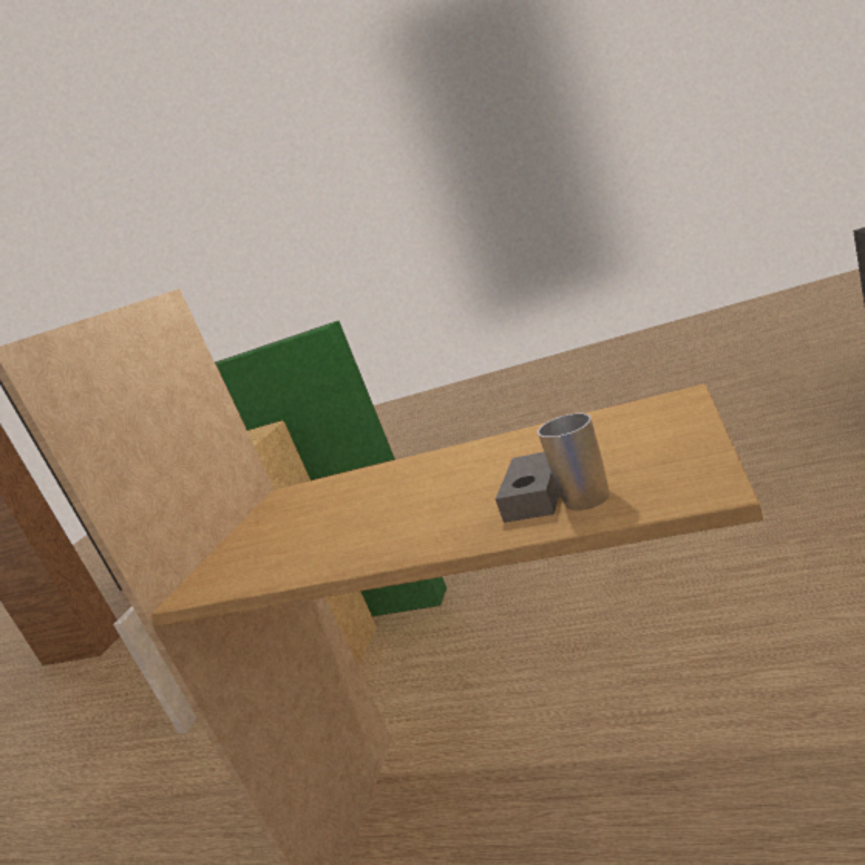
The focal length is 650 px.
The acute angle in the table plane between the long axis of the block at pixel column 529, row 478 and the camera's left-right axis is 72 degrees.
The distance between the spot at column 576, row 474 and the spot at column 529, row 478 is 12.5 cm.
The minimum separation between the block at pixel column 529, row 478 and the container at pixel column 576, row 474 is 0.9 cm.
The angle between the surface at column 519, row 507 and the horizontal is 90 degrees.
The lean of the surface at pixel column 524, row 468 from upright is 89 degrees.
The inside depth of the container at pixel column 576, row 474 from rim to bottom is 13.1 cm.
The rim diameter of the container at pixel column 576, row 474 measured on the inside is 8.4 cm.
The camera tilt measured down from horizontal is 17 degrees.
